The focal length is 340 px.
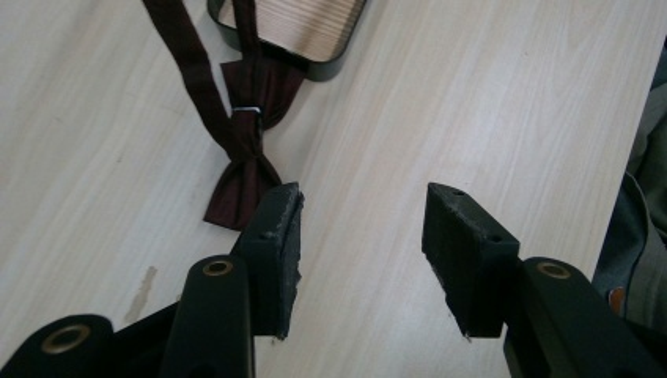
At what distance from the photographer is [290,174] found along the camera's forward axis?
24.1 cm

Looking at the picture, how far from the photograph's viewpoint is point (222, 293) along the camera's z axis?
0.06 m

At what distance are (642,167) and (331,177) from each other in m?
0.30

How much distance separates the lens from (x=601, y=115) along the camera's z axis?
25.8 cm

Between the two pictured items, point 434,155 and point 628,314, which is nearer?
point 434,155

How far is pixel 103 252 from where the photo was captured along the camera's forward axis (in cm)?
22.7

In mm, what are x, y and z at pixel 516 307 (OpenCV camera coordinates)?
(38, 24, 69)

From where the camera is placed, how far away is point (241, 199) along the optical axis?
0.23m

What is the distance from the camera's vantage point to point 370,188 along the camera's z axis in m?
0.24

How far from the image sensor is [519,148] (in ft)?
0.83

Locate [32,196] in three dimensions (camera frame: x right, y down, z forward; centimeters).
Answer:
(-20.4, 0.5, 23.0)

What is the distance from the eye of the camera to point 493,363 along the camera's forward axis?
0.756ft

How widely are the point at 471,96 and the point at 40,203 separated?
31.4 centimetres

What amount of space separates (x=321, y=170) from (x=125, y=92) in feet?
0.50

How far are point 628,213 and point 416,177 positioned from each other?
210 millimetres

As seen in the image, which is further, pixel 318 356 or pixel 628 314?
pixel 628 314

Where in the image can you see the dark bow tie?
(244, 166)

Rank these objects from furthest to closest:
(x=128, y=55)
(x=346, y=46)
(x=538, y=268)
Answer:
(x=128, y=55) → (x=346, y=46) → (x=538, y=268)
